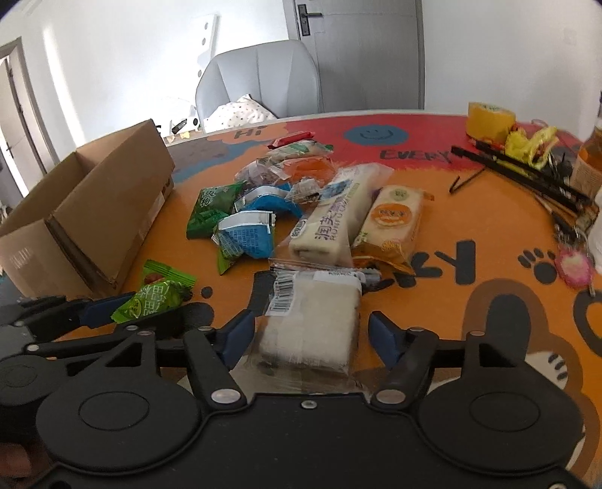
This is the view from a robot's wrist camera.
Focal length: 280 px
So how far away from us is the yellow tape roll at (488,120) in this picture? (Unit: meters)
About 0.318 m
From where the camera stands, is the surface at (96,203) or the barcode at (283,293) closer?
The barcode at (283,293)
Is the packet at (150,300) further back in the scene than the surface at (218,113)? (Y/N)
N
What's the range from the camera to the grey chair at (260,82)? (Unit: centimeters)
About 92.9 cm
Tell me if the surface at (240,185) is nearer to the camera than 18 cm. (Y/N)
N
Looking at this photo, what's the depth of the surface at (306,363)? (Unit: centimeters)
About 12.2 cm
